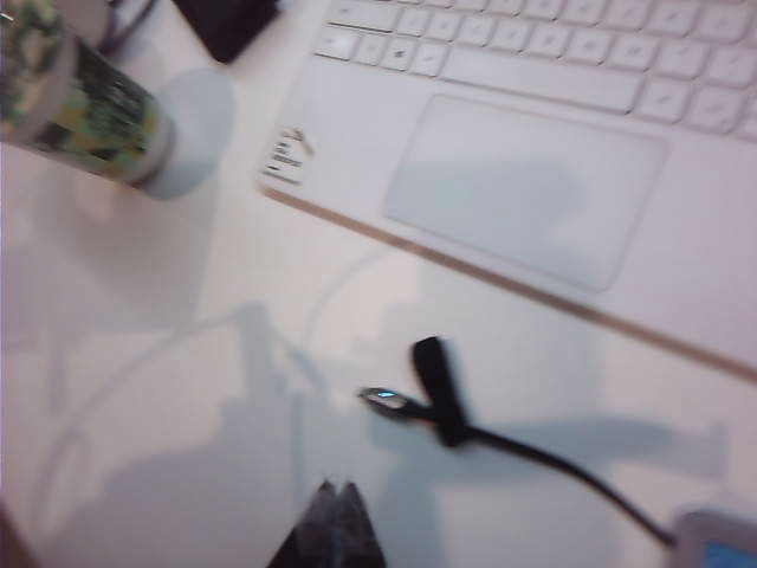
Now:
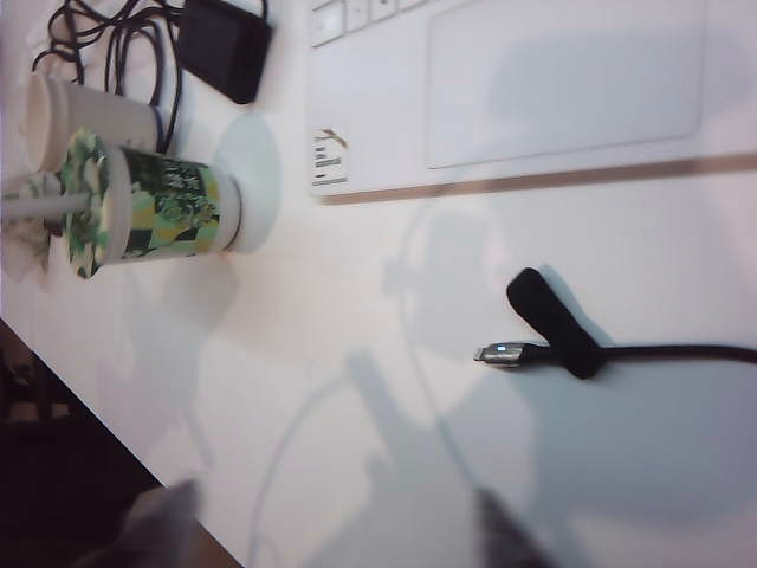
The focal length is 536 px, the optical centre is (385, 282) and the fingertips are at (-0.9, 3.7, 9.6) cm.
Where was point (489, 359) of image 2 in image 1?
[370, 399]
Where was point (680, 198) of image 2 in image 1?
[574, 334]
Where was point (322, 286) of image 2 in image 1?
[228, 267]
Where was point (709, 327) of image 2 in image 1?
[563, 444]
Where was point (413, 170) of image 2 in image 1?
[366, 209]
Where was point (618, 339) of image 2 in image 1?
[487, 424]
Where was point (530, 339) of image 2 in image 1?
[415, 396]
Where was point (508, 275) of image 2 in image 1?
[416, 333]
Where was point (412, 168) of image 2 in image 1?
[366, 206]
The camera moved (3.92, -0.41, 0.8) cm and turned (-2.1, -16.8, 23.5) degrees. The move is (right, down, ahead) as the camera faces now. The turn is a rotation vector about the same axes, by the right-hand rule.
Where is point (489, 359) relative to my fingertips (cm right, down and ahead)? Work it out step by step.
In image 1: (370, 399)
Lens distortion: small
Without the rotation = (370, 399) rotated by (2.1, 16.8, -23.5) degrees = (573, 347)
Shift in x = 573 - 489 = 84 px
Pixels from centre = 573 - 385 = 188 px
Depth = (focal length · move right - pixels from centre · move ahead) / shift = (536 · 3.92 - 188 · 0.8) / 84 = (2101.12 - 150.4) / 84 = 1950.72 / 84 = 23.2 cm
Right of the camera = (x - centre x) · depth / focal length = (489 - 385) · 23.2 / 536 = 4.5 cm
Down from the camera = (y - centre y) · depth / focal length = (359 - 282) · 23.2 / 536 = 3.3 cm
From the fingertips = (right, down, depth) - fingertips = (4.5, 3.3, 23.2) - (-0.9, 3.7, 9.6) = (5.4, -0.4, 13.6) cm
Between the fingers? no
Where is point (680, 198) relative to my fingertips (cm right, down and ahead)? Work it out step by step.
In image 1: (574, 334)
Lens distortion: small
Without the rotation = (574, 334) rotated by (2.1, 16.8, -23.5) degrees = (775, 193)
Shift in x = 775 - 680 = 95 px
Pixels from centre = 775 - 385 = 390 px
Depth = (focal length · move right - pixels from centre · move ahead) / shift = (536 · 3.92 - 390 · 0.8) / 95 = (2101.12 - 312) / 95 = 1789.12 / 95 = 18.8 cm
Right of the camera = (x - centre x) · depth / focal length = (680 - 385) · 18.8 / 536 = 10.3 cm
Down from the camera = (y - centre y) · depth / focal length = (198 - 282) · 18.8 / 536 = -2.9 cm
From the fingertips = (right, down, depth) - fingertips = (10.3, -2.9, 18.8) - (-0.9, 3.7, 9.6) = (11.2, -6.6, 9.2) cm
Between the fingers? no
